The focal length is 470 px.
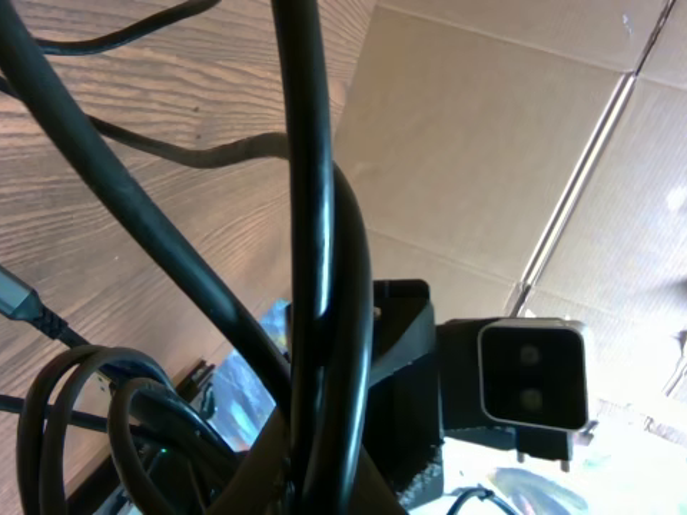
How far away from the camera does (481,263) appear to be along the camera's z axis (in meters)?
0.908

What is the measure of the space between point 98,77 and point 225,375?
1.662 ft

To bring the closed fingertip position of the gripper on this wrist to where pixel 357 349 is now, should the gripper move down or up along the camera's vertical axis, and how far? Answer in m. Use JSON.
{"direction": "up", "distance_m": 0.020}

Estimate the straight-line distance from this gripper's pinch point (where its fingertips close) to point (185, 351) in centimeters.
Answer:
46.8

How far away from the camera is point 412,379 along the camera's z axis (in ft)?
0.685

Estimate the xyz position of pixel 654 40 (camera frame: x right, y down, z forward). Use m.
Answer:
(0.480, -0.336, 0.745)

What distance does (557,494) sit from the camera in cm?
104.0

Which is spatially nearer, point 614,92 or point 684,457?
point 614,92

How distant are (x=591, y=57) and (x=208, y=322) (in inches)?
28.40

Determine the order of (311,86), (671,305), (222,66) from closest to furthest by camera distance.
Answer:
(311,86) < (222,66) < (671,305)

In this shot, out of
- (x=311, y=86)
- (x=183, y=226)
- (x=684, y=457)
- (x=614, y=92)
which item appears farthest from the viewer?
(x=684, y=457)

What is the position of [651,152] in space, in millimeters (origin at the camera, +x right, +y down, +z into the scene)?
(506, -173, 793)

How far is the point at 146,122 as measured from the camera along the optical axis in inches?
11.67

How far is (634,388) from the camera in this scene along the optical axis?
926 millimetres

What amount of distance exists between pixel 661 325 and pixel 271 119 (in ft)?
2.627

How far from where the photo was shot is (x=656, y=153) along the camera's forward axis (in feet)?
2.598

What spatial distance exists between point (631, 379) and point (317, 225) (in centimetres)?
104.8

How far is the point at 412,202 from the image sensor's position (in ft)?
2.941

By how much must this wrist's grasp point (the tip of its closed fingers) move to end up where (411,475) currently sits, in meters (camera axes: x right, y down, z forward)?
(0.034, 0.053, 0.091)

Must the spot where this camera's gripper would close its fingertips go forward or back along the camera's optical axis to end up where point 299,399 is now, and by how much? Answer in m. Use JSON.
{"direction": "back", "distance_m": 0.025}

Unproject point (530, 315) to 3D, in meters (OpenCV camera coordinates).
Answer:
(0.360, 0.112, 0.922)

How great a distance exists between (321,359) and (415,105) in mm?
834

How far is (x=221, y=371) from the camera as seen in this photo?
2.182 feet

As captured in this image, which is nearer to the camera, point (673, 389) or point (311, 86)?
point (311, 86)

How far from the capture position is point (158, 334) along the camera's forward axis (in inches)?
17.13

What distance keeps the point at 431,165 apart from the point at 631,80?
335 mm
